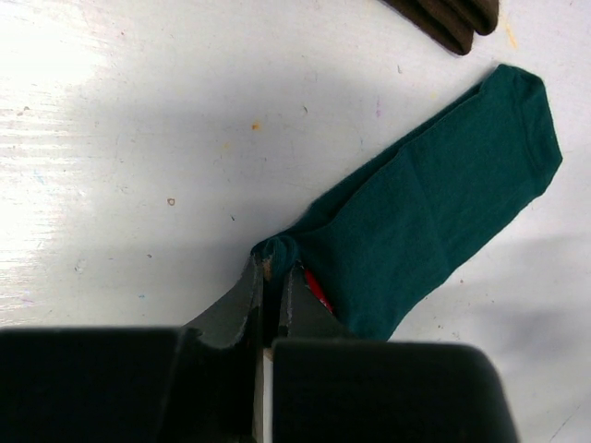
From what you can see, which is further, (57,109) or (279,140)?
(279,140)

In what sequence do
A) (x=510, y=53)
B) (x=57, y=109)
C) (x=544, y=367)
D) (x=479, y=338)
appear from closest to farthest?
(x=57, y=109) < (x=510, y=53) < (x=479, y=338) < (x=544, y=367)

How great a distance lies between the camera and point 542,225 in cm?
23.7

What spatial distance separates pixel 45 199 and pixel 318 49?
0.370 feet

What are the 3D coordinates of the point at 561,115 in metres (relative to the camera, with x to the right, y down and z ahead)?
(0.159, -0.064, 0.212)

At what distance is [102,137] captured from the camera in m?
0.121

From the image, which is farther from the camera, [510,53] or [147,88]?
[510,53]

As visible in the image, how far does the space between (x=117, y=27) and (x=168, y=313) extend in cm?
10.6

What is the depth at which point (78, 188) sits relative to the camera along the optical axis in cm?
12.2

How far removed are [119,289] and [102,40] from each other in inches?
3.42

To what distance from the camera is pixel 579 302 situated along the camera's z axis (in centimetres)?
28.9

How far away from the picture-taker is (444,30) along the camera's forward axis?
157 mm

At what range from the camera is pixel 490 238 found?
213 millimetres

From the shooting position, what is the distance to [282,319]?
87mm

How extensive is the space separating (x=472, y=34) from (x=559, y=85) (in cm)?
8.3

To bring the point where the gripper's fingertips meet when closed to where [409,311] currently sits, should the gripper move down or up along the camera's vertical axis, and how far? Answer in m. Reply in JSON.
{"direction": "down", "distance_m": 0.032}

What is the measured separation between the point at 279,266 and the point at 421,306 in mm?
117

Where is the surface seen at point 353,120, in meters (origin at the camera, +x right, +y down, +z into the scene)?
(0.026, -0.045, 0.157)

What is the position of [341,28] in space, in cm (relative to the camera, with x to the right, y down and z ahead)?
(1.9, -7.8, 14.3)

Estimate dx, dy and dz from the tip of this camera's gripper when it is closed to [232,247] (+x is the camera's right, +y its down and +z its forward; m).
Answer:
(-0.020, -0.008, 0.003)

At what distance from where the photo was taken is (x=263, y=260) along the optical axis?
0.468ft

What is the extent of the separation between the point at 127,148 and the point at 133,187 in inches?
0.56

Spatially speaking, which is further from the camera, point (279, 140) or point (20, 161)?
point (279, 140)

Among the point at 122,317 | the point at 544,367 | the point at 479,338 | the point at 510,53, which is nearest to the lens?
the point at 122,317

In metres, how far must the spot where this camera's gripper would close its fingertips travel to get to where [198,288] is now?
0.036

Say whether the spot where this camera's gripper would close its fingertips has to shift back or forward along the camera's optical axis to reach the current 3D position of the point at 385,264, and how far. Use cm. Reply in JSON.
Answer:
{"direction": "forward", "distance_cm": 3.1}

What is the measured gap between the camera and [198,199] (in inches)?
5.51
